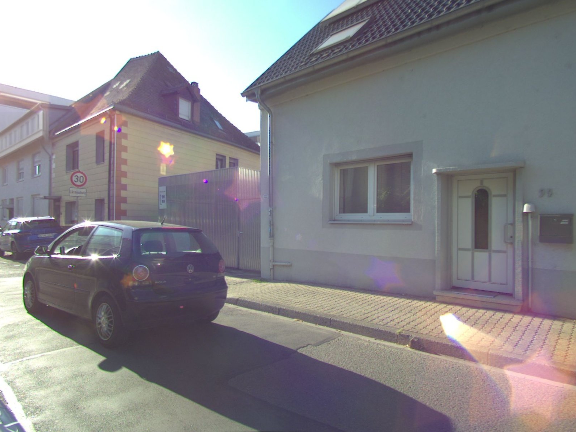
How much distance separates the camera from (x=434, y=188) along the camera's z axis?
6519mm

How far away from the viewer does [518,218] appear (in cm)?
564

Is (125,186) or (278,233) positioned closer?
(278,233)

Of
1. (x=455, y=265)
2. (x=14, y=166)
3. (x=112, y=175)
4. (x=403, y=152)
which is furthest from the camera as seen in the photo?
(x=14, y=166)

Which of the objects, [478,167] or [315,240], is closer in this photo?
[478,167]

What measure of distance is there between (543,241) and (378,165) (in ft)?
10.1

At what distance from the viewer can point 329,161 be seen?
798 centimetres

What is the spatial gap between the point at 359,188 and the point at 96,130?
1344 centimetres

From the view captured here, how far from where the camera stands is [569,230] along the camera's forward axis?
5.28m

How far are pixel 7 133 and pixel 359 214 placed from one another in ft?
108

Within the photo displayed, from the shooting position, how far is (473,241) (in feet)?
20.8

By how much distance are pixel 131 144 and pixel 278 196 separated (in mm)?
9881

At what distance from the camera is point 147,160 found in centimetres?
1639

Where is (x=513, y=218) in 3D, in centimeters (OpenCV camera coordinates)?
(360, 3, 599)

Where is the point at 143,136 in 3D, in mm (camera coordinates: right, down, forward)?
(-6674, -3570, 16252)

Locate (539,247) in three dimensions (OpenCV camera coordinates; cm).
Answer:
(369, 46, 551)

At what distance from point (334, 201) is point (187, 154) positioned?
502 inches

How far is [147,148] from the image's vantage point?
16.4 m

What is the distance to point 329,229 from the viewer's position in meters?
7.94

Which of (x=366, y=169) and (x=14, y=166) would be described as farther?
(x=14, y=166)

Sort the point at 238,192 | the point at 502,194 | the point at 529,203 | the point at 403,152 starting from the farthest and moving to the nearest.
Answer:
the point at 238,192 → the point at 403,152 → the point at 502,194 → the point at 529,203

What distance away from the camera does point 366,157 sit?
793 centimetres

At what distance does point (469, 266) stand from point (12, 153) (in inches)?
1236
